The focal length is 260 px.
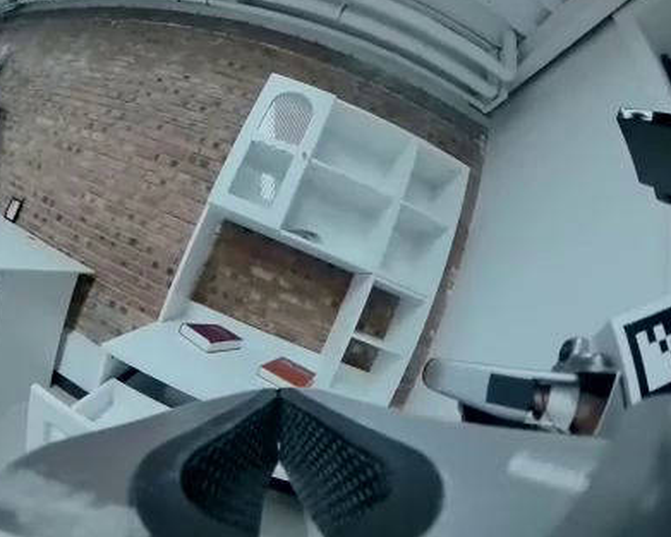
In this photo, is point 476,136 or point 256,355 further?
point 476,136

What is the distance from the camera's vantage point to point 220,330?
959 millimetres

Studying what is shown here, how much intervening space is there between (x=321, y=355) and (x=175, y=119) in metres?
1.43

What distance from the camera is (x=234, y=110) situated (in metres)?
1.16

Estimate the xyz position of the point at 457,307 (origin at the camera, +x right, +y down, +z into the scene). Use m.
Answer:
(0.659, 0.212, 1.398)

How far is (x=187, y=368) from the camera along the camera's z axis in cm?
62.5

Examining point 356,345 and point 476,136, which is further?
point 476,136

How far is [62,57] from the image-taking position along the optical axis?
2.642ft

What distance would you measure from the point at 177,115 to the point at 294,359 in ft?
4.58

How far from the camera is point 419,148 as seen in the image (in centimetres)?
111.6

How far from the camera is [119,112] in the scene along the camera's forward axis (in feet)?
3.20

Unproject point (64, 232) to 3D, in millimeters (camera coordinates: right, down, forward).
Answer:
(-1424, -183, 903)

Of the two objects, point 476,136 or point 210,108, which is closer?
point 210,108

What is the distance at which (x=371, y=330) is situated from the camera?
4.333 ft

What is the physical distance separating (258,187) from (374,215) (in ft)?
1.85

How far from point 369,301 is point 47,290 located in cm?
149.0

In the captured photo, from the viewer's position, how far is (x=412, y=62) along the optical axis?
126.4 centimetres

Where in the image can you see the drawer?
[78, 410]
